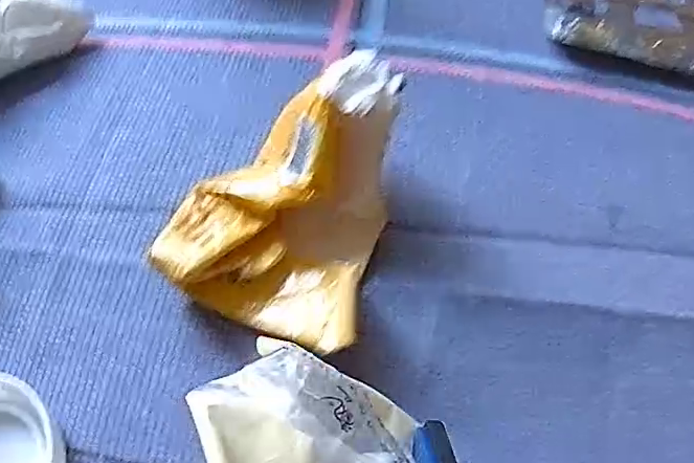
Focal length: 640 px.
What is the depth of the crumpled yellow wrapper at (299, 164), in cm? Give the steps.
Real size ≈ 6.8 cm
Opposite edges: (241, 324), (338, 60)
Apparent size = √((338 - 241)² + (324 - 60)²) = 281 px
Distance from the camera = focal length · real size / apparent size = 640 · 6.8 / 281 = 15.5 cm
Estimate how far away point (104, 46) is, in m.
0.212
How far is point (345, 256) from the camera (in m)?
0.162
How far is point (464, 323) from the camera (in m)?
0.159
